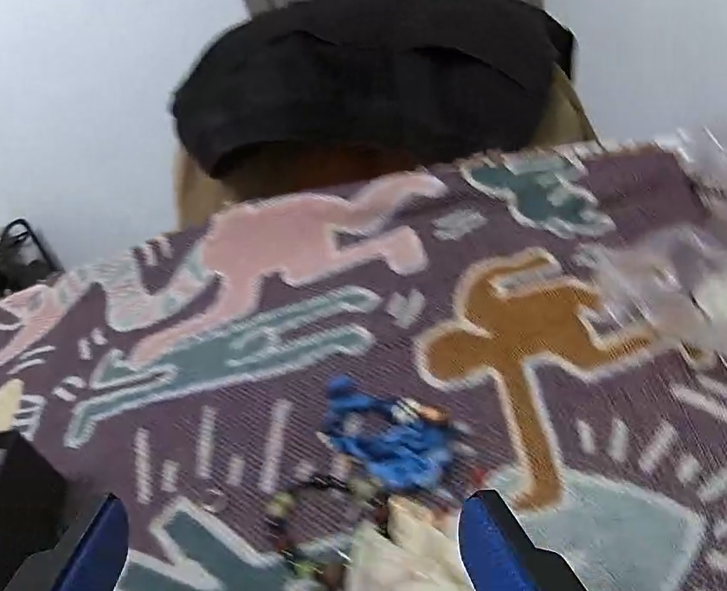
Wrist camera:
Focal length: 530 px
Input: What's the difference between how far point (102, 45) is and how far point (71, 365) is from the camera, in centimeters? Number only.
Output: 99.5
Input: Depth reading at the spot seen at (414, 587), in centimeters? Number only.
Output: 17.6
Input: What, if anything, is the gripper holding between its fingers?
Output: nothing
Input: Compared with point (555, 32), is point (231, 543) closer to the camera?
Output: Yes
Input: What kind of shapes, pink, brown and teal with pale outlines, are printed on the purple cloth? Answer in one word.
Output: figures
Input: Quick one: depth of point (226, 11), in centimeters? Number only.
Output: 140.6
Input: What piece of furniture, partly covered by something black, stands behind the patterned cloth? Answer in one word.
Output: chair
